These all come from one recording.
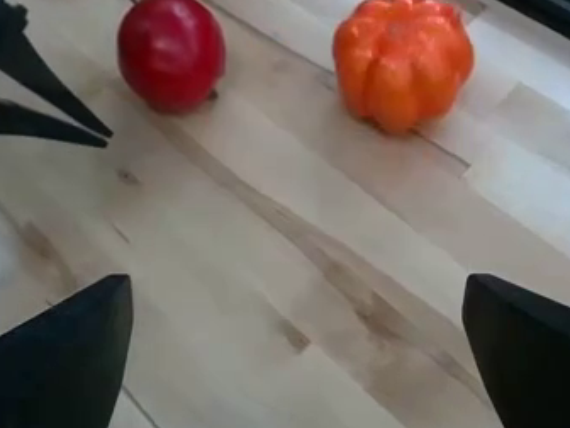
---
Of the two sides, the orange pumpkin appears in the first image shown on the right.
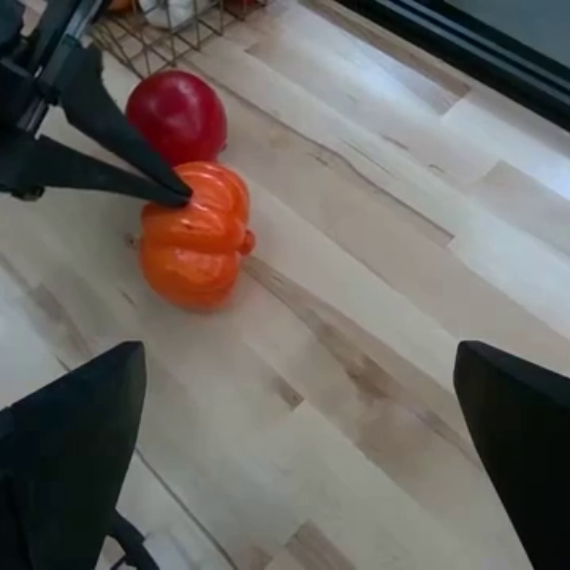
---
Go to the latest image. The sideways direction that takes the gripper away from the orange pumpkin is right.
